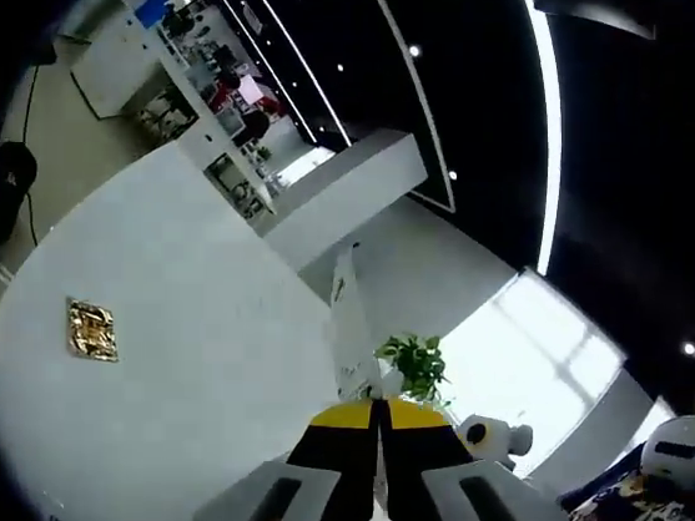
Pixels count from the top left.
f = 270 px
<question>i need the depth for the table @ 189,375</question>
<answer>26.6 cm.</answer>
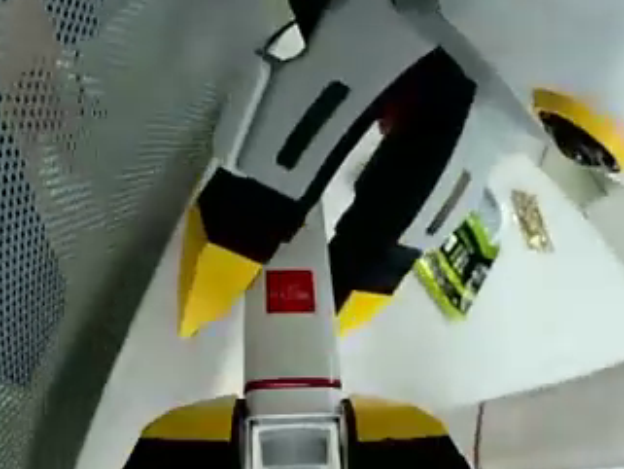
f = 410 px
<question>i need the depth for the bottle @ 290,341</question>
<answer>12.1 cm.</answer>
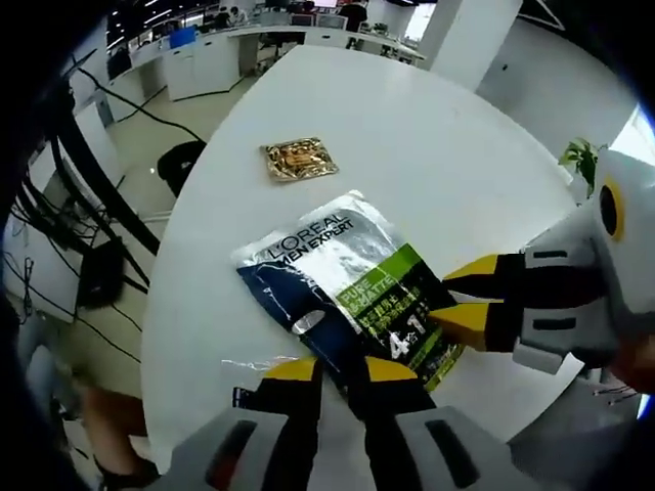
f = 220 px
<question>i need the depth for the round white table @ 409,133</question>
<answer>26.0 cm.</answer>
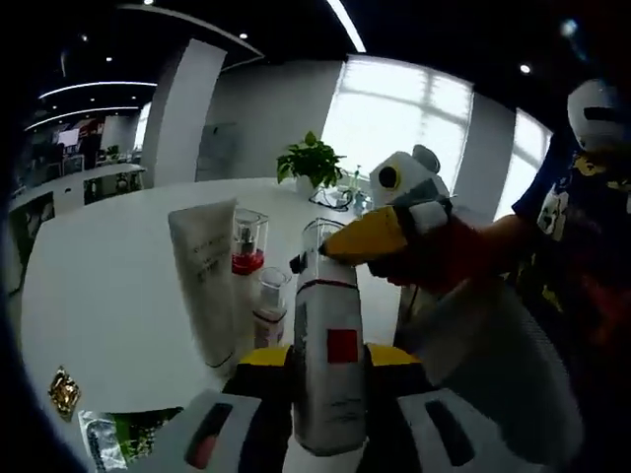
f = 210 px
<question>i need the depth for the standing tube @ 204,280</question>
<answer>12.5 cm.</answer>
